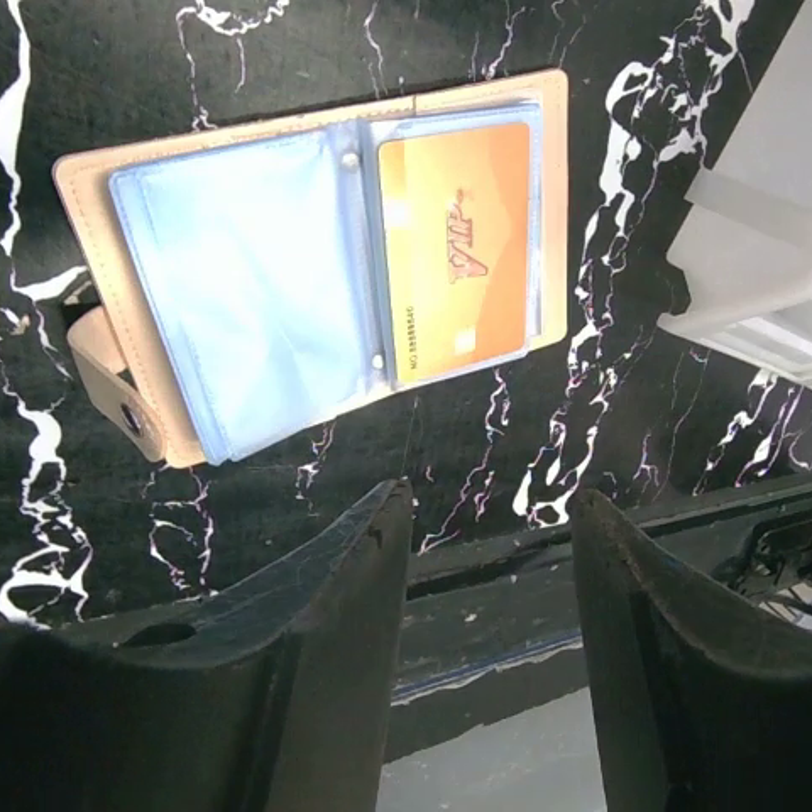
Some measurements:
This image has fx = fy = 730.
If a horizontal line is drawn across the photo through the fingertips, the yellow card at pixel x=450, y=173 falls above it.
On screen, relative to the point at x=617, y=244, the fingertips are lower.
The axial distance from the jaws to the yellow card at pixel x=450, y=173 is 5 inches.
